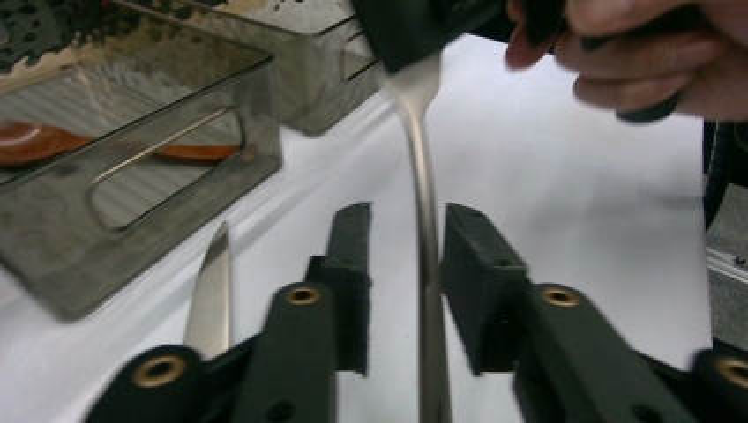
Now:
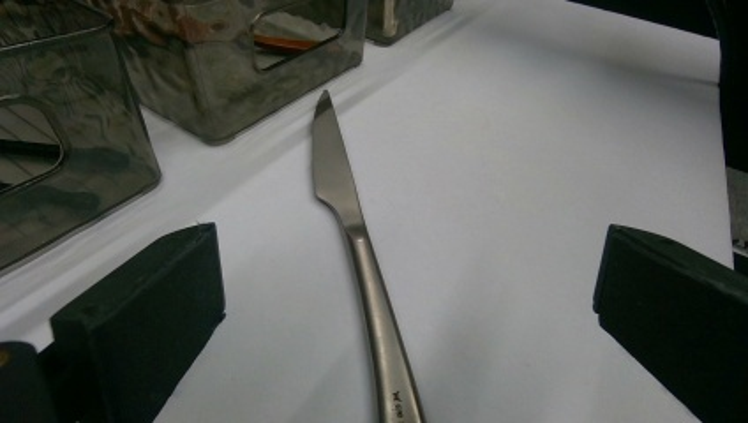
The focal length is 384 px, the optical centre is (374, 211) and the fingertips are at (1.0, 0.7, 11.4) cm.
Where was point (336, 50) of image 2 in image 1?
[249, 155]
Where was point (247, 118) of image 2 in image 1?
[117, 278]
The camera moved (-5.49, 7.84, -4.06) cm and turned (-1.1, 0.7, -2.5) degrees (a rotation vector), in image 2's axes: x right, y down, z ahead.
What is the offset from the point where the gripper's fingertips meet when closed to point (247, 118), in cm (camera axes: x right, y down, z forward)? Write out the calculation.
Match in image 1: (117, 278)
Lens distortion: small
Corrected for the turn = (117, 278) rotated by (1.1, -0.7, 2.5) degrees = (108, 260)
Shift in y = 260 - 118 = 142 px
Pixels from centre = 260 - 211 = 49 px
Depth = (focal length * move down - pixels from centre * move ahead) / shift = (384 * 7.84 - 49 * (-4.06)) / 142 = (3010.56 - (-198.94)) / 142 = 3209.5 / 142 = 22.6 cm
Right of the camera = (x - centre x) * depth / focal length = (247 - 374) * 22.6 / 384 = -7.5 cm
Down from the camera = (y - centre y) * depth / focal length = (118 - 211) * 22.6 / 384 = -5.5 cm
From the fingertips = (right, down, depth) - fingertips = (-7.5, -5.5, 22.6) - (1.0, 0.7, 11.4) = (-8.5, -6.2, 11.2) cm
Would the fingertips close on that exact spot? no
